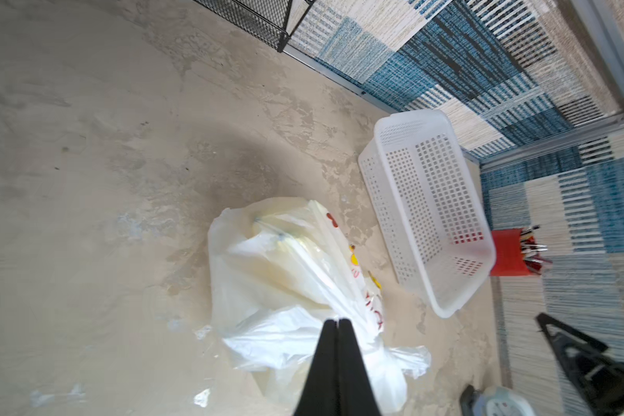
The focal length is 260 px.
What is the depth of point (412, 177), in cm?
65.6
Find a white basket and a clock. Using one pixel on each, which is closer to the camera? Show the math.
White basket: at (412, 162), depth ≈ 66.9 cm
Clock: at (497, 407), depth ≈ 60.1 cm
Depths: 60.1 < 66.9
Answer: clock
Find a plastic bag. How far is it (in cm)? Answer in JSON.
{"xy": [287, 277], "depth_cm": 24.5}
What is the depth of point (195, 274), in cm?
34.3
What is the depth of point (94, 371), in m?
0.271
